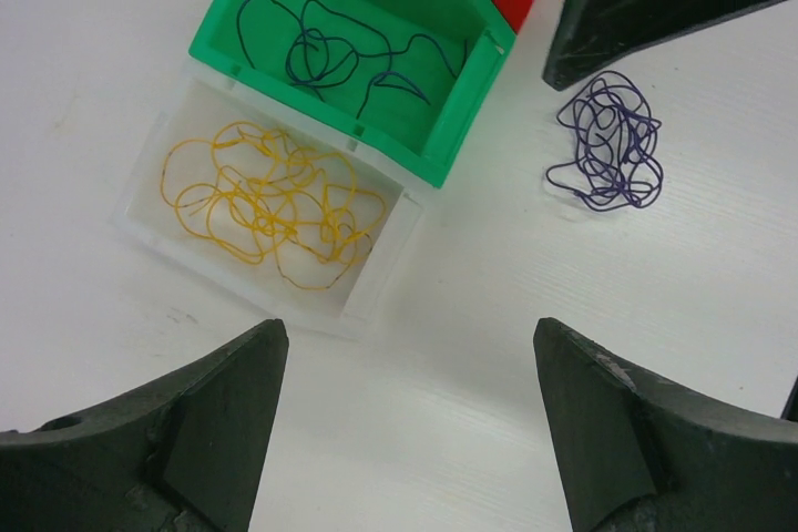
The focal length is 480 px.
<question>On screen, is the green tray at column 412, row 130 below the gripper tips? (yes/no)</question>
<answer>No.</answer>
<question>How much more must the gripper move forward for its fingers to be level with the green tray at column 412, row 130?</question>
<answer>231 mm or so.</answer>
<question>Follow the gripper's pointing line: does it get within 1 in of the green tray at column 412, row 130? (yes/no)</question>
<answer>No</answer>
